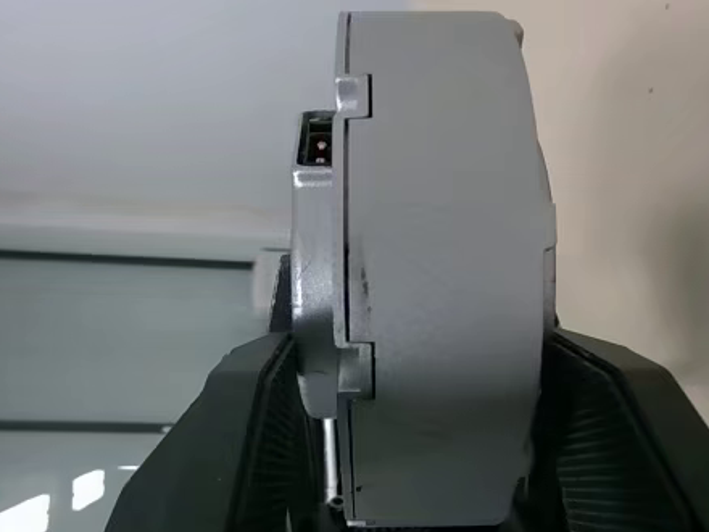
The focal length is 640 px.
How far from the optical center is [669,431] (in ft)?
0.220

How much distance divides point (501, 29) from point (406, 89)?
2.2 centimetres

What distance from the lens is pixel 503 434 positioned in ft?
0.283

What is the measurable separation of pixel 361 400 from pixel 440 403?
0.011 meters

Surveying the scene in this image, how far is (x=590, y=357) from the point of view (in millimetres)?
79

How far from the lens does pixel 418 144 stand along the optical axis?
3.60 inches

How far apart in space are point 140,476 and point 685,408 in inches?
2.35

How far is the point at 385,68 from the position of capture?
10.0 cm

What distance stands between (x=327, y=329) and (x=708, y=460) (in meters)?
0.047

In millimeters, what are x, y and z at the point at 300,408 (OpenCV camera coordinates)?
(-8, 22, 97)

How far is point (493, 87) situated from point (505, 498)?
62 mm

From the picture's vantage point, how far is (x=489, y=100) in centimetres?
9.6

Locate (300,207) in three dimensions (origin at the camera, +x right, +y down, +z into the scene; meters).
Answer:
(-0.008, -0.009, 0.094)

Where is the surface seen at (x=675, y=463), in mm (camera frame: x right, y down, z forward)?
(32, 20, 64)

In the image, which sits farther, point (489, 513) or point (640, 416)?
point (489, 513)

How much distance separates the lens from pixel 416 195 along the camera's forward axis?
8.7cm

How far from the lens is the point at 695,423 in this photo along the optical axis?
0.226 ft

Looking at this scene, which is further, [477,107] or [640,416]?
[477,107]

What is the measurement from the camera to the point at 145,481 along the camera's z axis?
0.065 m
